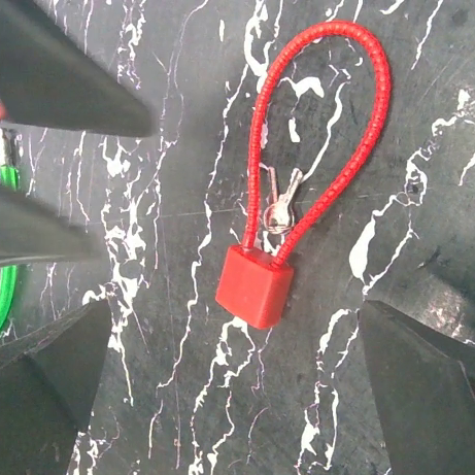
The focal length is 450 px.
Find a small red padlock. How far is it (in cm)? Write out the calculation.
Pixel: (257, 272)
Opposite edges: (228, 310), (359, 25)
Span in pixels = √((359 - 228)² + (310 - 25)²) = 314 px
Actual span ≈ 13.9 cm
Depth = focal length × actual span / span in pixels = 450 × 13.9 / 314 = 19.9 cm
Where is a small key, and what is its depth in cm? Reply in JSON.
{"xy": [277, 211], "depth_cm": 21.7}
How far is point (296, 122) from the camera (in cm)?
20.7
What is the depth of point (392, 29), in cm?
17.5
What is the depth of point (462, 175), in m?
0.166
